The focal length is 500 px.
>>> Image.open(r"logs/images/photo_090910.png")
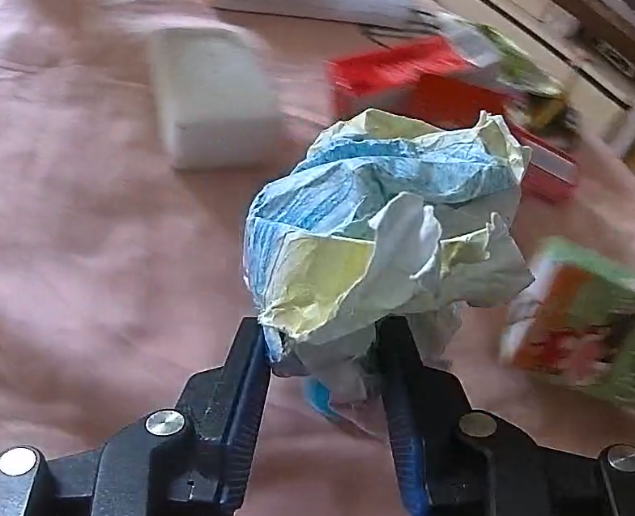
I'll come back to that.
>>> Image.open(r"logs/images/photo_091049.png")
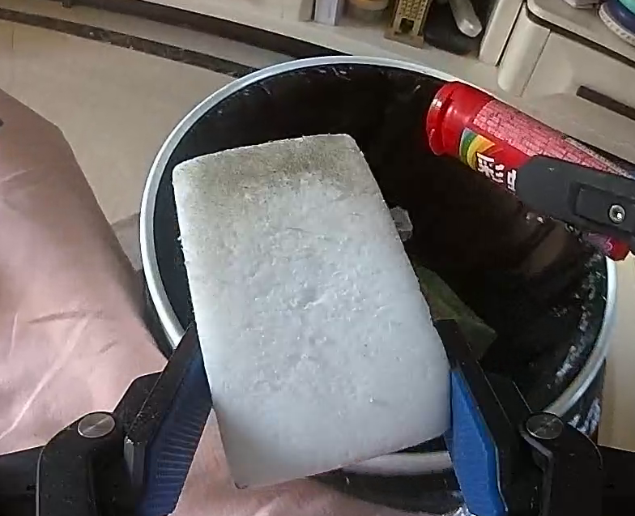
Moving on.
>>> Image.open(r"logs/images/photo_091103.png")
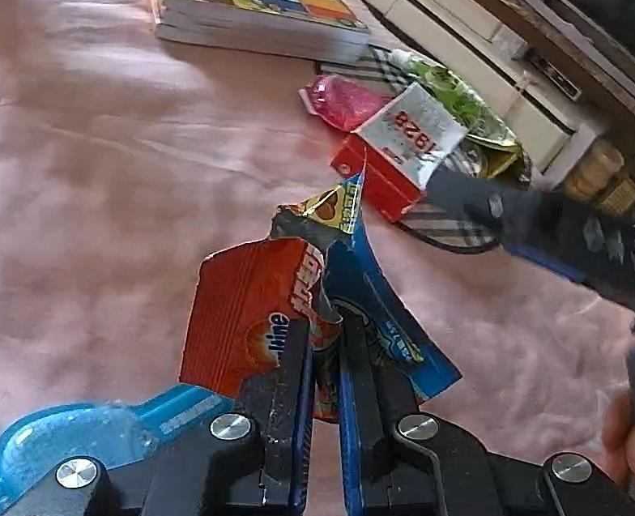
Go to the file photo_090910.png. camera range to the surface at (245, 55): 9 inches
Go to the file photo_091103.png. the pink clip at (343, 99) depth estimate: 12 inches
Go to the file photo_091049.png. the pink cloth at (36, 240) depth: 7 inches
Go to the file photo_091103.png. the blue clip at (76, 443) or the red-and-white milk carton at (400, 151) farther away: The red-and-white milk carton
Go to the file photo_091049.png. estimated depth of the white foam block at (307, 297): 4 inches
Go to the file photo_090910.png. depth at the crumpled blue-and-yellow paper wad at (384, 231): 4 inches
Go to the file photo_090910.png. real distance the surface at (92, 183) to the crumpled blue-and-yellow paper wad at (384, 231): 6 inches
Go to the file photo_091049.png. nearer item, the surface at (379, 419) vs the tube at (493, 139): The surface at (379, 419)
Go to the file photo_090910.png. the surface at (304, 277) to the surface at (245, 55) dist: 7 inches
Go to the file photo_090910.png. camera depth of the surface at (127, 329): 6 inches
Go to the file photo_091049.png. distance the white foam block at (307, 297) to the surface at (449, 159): 8 inches
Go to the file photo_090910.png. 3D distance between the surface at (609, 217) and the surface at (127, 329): 11 inches
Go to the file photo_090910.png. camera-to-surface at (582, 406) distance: 8 inches
